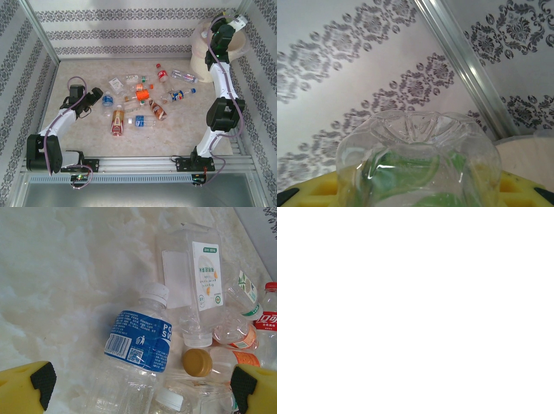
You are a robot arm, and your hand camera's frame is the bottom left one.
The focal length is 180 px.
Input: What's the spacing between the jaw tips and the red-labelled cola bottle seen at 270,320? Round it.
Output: ~0.45 m
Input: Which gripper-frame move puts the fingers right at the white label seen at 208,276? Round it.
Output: 0.09 m to the right / 0.00 m up / 0.16 m forward
